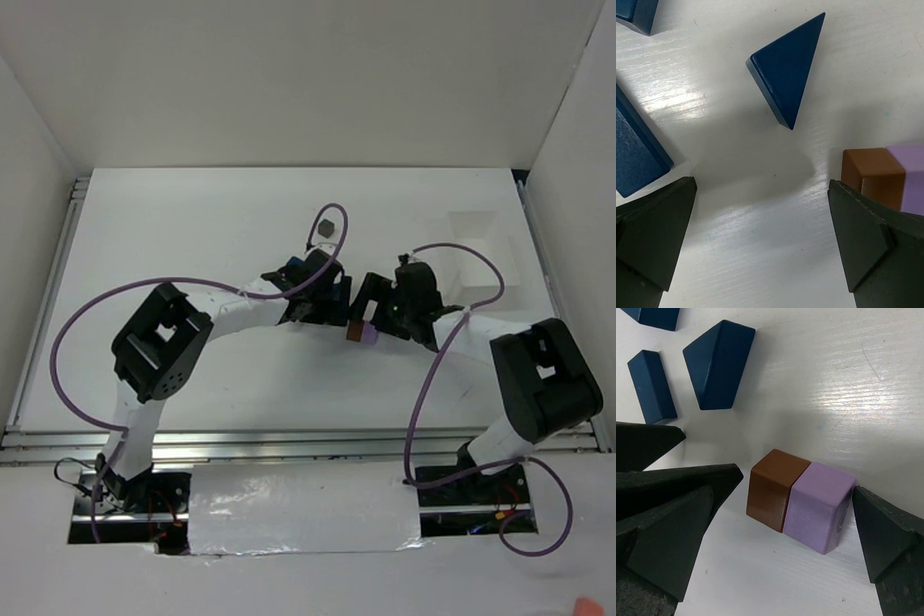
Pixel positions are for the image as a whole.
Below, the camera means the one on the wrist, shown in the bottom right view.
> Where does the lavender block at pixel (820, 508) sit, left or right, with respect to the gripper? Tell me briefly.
Right, no doubt.
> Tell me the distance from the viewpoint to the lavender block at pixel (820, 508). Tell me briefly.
Depth: 0.136 m.
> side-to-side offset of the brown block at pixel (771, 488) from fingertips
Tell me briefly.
Close to 0.006 m to the left.
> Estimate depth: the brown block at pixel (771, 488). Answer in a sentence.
I'd say 0.151 m.
